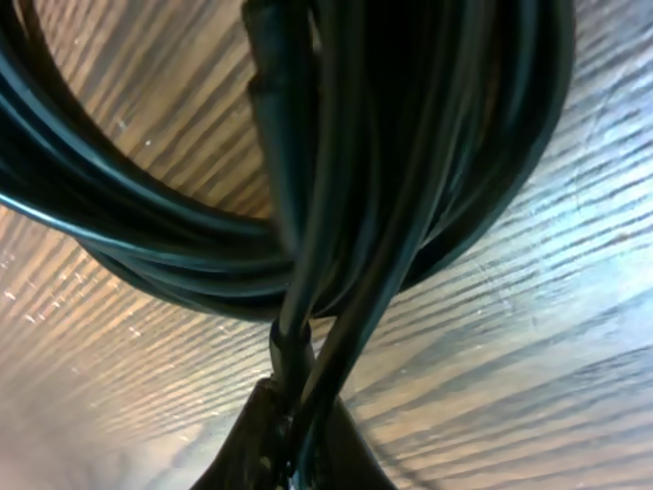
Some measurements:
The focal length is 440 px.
more distant of point (535, 350) / point (91, 331) ... point (91, 331)
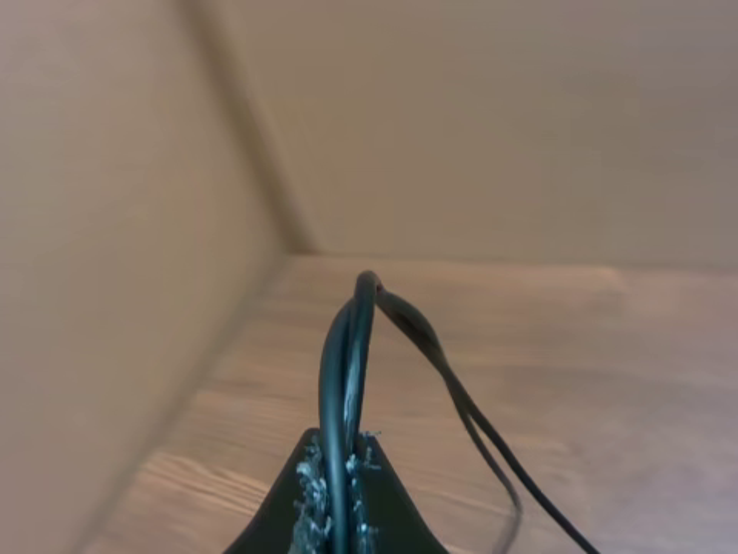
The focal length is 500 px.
more distant of point (225, 493) / point (703, 445) ... point (225, 493)
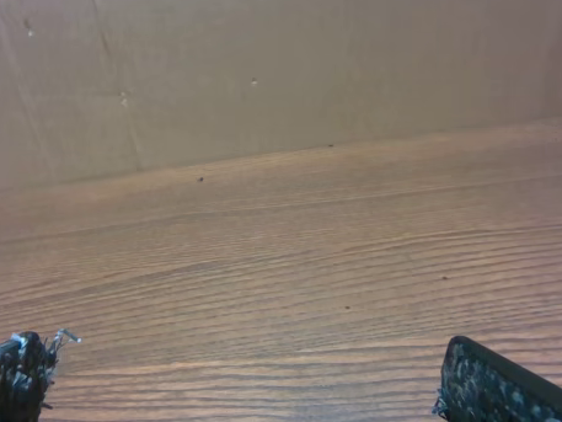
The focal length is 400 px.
more distant of point (448, 247) / point (58, 46) ... point (58, 46)
